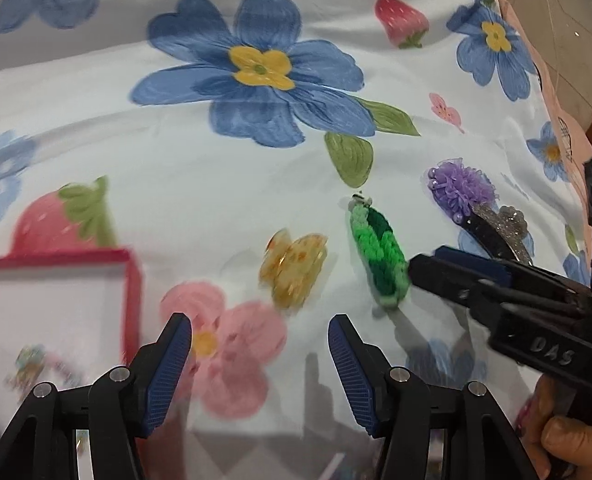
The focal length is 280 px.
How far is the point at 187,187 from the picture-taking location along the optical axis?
0.18 meters

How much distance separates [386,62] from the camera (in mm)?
367

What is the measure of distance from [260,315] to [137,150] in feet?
0.51

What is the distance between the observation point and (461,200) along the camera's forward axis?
0.801 ft

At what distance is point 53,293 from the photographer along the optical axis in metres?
0.13

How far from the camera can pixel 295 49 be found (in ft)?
1.00

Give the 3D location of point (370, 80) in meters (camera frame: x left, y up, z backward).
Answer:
(-0.111, 0.223, -0.343)

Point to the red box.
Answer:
(30, 313)

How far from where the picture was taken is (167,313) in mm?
145

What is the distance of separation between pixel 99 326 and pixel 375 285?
17.1 centimetres

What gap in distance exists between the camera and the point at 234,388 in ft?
0.43

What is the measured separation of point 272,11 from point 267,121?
0.19 m

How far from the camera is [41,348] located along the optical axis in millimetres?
107

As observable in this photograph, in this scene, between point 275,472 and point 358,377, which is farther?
point 275,472

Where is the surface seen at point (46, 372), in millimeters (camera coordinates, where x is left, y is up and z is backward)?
(142, -78, -102)

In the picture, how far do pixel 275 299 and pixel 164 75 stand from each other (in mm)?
250

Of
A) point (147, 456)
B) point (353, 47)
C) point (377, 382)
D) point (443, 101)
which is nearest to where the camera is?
point (377, 382)

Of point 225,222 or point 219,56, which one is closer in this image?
point 225,222
